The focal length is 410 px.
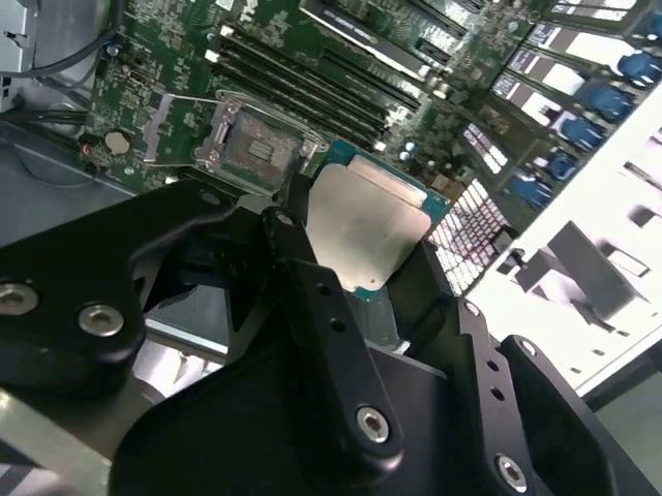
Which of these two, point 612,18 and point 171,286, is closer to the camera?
point 171,286

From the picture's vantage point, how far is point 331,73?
1.074 feet

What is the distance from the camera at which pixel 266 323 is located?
90mm

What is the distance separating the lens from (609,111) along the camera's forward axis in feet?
0.710

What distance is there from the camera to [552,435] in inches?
3.67

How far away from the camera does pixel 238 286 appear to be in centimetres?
10.6

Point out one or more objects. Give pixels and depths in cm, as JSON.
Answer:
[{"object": "cpu", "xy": [368, 226], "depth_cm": 14.2}, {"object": "socket", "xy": [253, 152], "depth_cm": 36.3}]

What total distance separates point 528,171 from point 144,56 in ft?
0.977

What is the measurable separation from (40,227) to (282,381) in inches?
11.92

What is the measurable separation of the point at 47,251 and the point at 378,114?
311mm

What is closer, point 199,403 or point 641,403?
point 199,403

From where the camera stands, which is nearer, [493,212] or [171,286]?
[171,286]

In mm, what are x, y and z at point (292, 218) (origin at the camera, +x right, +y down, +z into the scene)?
(-10, -8, 114)

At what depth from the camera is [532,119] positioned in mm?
264

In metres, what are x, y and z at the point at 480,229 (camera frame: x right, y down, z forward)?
(0.110, -0.012, 0.298)

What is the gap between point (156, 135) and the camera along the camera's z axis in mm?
305

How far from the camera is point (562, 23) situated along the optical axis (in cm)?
28.4

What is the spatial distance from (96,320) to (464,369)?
0.072 meters
